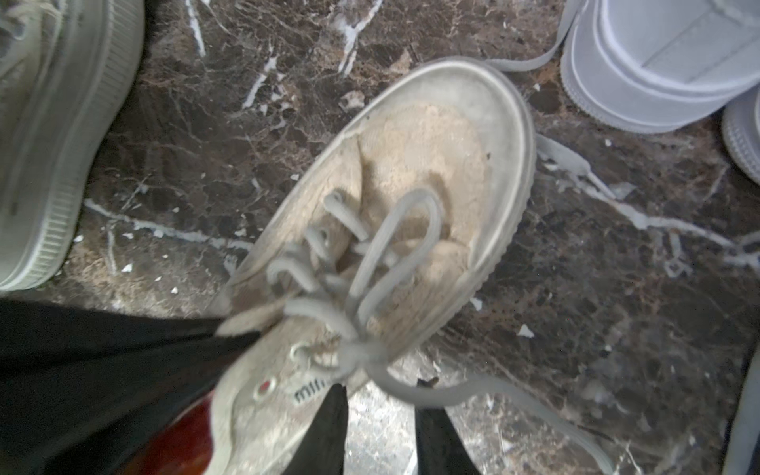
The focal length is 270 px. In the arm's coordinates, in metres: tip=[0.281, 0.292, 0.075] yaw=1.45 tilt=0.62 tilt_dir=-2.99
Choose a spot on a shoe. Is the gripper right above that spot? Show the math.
Shoe: at (69, 43)
Spot straight below the gripper: (397, 351)
Error right in the image ≈ -0.203 m
Error up in the image ≈ 0.178 m
Image right, in the arm's axes = (cos(yaw), sin(yaw)) = (cos(1.45), sin(1.45)) = (0.121, 0.993)
Image up, in the arm's axes = (-sin(yaw), cos(yaw)) = (-0.993, 0.121)
Move = error right × image right + error up × image up = -0.203 × (0.121, 0.993) + 0.178 × (-0.993, 0.121) = (-0.201, -0.180) m
Target = tip + move = (0.281, 0.292) + (-0.201, -0.180) = (0.080, 0.112) m
Distance to move = √((-0.201)² + (-0.180)²) = 0.270 m
Lined up (within 0.02 m)? 0.270 ≥ 0.02, so no
